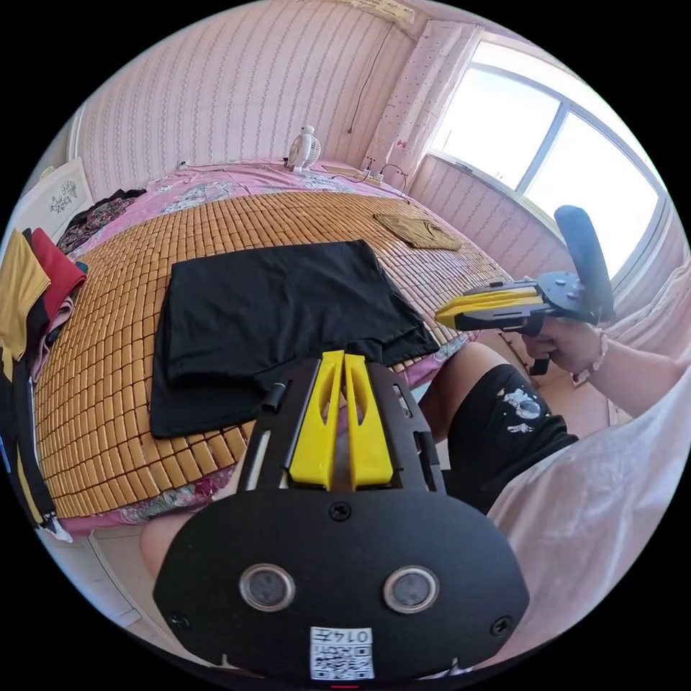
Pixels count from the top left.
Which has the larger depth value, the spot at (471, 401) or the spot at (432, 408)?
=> the spot at (432, 408)
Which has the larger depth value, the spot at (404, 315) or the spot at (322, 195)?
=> the spot at (322, 195)
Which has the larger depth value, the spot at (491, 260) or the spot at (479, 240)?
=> the spot at (479, 240)
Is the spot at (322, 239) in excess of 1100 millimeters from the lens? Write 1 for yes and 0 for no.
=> 0
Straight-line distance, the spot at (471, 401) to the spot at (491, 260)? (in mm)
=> 1008 millimeters
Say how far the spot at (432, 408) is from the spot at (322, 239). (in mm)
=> 587 millimeters
